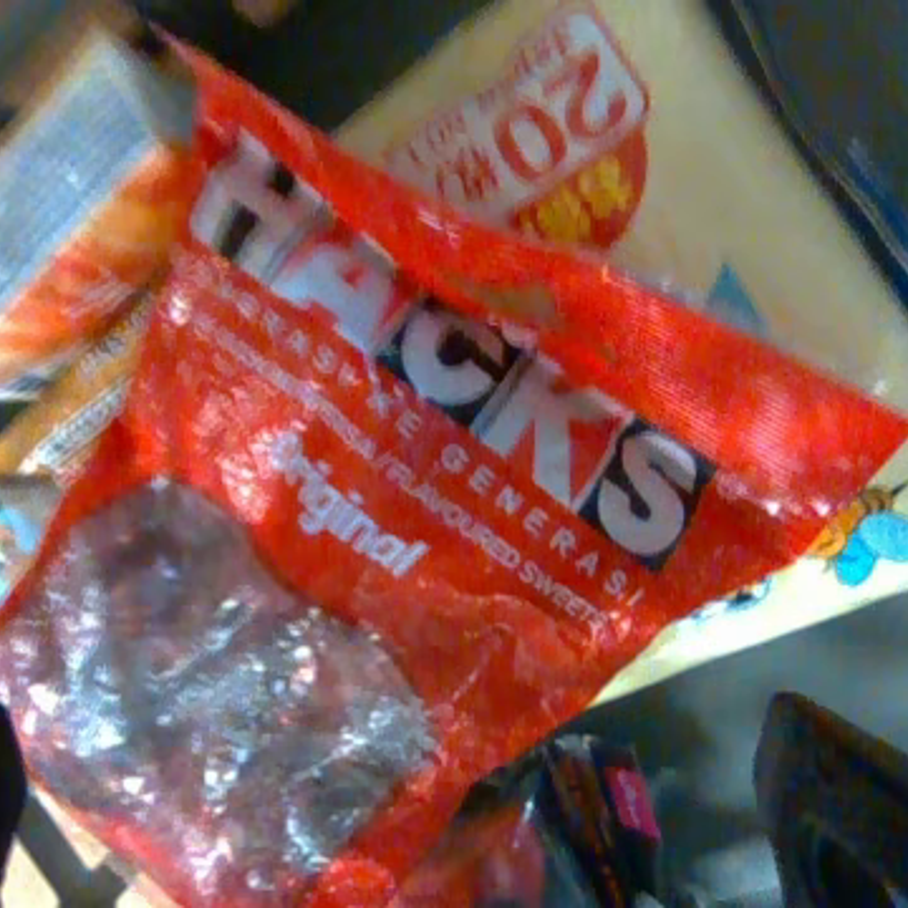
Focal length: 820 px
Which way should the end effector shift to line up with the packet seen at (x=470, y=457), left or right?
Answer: Confirmed: right.
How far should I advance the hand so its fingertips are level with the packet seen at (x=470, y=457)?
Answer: I'd say 36 mm.
